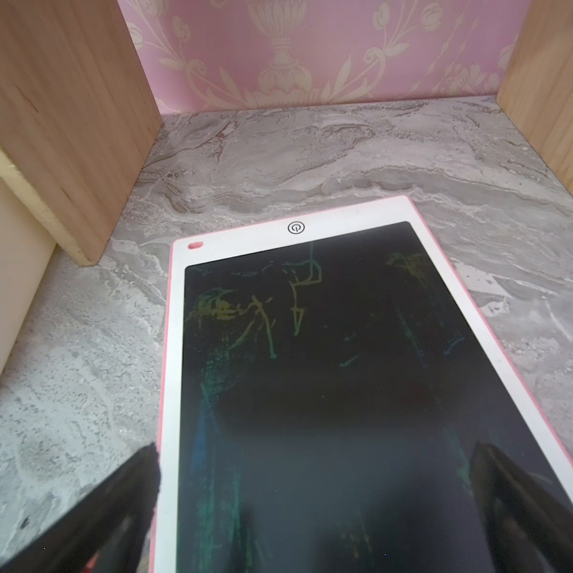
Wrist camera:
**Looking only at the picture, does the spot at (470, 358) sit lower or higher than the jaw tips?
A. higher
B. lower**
A. higher

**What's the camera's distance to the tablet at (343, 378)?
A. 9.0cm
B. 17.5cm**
B. 17.5cm

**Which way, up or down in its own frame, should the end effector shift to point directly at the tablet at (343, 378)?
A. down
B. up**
A. down

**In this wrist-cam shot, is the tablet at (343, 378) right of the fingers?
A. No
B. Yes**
B. Yes

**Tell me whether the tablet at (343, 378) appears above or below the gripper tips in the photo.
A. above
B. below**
A. above

